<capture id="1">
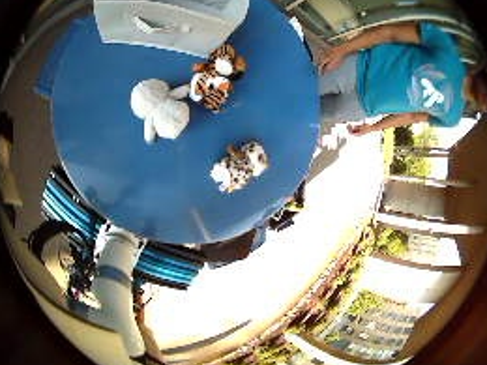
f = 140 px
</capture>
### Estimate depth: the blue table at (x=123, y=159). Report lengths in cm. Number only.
26.2

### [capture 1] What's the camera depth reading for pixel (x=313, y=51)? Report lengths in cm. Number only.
158.8

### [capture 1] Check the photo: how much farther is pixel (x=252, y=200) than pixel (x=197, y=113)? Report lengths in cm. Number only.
16.2

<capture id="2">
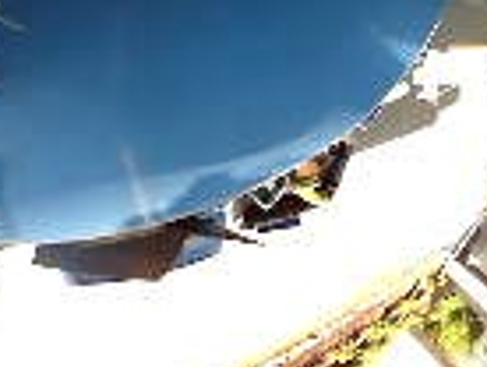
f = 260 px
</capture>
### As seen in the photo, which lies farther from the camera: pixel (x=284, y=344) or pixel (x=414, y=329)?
pixel (x=414, y=329)

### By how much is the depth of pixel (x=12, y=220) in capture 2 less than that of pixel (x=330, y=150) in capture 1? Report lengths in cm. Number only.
223.5

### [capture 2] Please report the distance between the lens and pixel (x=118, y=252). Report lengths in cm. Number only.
59.9

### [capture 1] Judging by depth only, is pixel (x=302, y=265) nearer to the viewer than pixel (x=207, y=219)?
Nope

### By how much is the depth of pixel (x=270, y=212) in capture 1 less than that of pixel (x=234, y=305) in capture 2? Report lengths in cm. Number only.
202.1

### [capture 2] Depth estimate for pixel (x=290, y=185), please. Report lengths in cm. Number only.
112.9

